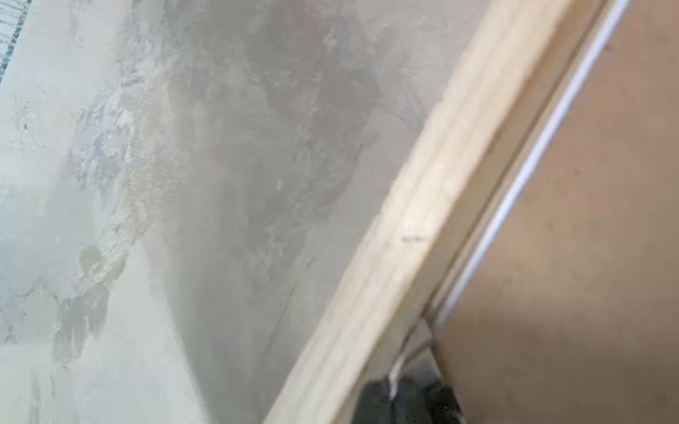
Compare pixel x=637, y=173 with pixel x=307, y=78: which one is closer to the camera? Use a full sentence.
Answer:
Between pixel x=307, y=78 and pixel x=637, y=173, the nearer to the camera turns out to be pixel x=637, y=173.
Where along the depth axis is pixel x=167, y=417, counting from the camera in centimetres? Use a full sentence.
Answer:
The range from the camera to pixel x=167, y=417 is 19.7 cm.
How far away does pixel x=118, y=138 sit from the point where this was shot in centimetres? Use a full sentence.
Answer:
Looking through the camera, pixel x=118, y=138 is about 26.8 cm away.
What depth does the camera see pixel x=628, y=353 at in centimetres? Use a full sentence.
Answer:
The camera is separated from pixel x=628, y=353 by 8.4 cm.
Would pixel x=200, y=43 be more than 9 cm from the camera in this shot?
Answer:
Yes.
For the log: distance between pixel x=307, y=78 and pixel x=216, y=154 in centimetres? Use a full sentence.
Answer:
As the crow flies, pixel x=307, y=78 to pixel x=216, y=154 is 5.0 cm.
